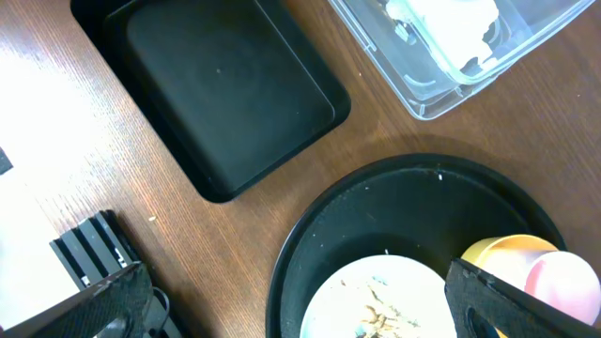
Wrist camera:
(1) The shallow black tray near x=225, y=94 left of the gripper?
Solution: Yes
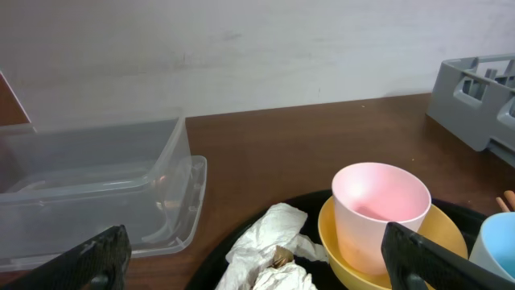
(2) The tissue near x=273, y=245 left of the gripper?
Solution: No
